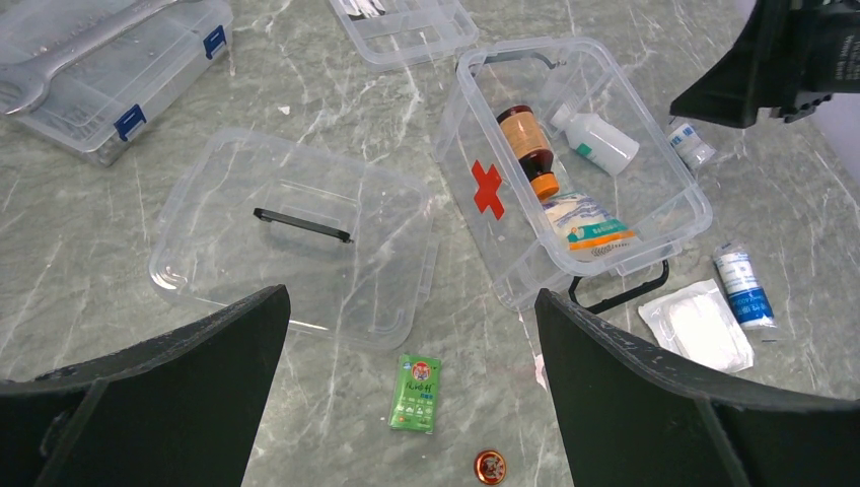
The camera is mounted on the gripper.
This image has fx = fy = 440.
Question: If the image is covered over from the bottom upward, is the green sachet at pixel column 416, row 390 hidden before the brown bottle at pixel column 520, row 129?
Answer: Yes.

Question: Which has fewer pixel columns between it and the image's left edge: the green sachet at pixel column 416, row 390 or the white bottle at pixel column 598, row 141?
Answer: The green sachet.

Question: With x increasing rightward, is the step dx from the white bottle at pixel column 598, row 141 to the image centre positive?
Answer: No.

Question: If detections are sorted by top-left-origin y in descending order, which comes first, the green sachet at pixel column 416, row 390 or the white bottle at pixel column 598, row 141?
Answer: The green sachet.

